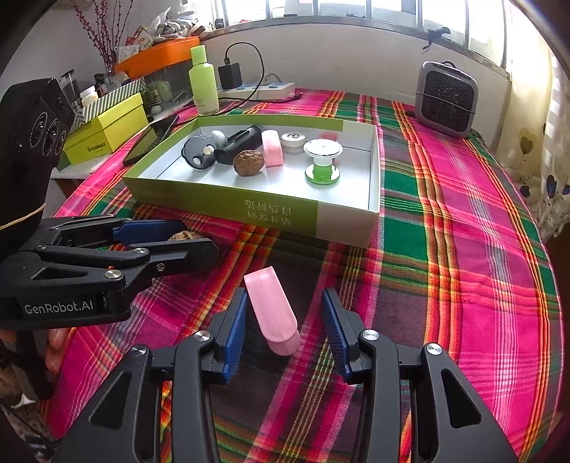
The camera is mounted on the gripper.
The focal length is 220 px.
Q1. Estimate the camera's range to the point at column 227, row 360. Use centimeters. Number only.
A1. 7.0

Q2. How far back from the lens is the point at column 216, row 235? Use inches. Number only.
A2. 6.6

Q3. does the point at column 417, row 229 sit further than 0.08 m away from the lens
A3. Yes

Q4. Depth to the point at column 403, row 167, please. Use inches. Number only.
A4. 8.3

